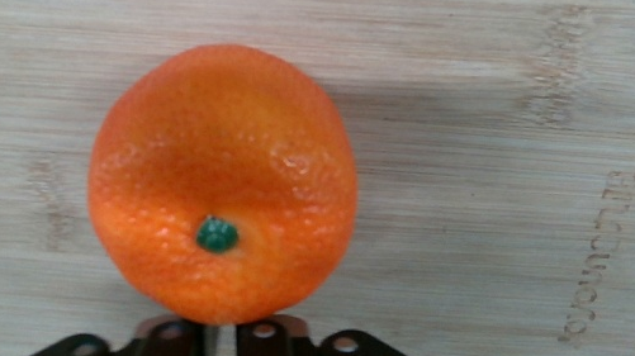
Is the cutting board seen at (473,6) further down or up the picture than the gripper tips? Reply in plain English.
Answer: The cutting board seen at (473,6) is further up in the picture.
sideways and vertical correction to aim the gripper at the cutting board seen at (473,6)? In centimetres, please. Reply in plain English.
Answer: Approximately 7.2 cm right and 10.0 cm up.
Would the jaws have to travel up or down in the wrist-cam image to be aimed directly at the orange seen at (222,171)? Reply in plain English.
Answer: Go up to aim at the orange seen at (222,171).
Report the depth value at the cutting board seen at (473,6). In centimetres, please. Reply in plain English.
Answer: The camera is 14.2 cm from the cutting board seen at (473,6).
